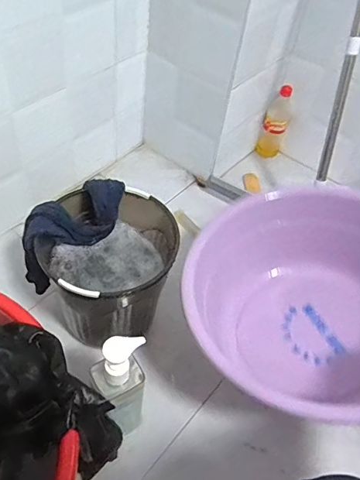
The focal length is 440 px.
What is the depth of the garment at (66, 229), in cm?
85.5
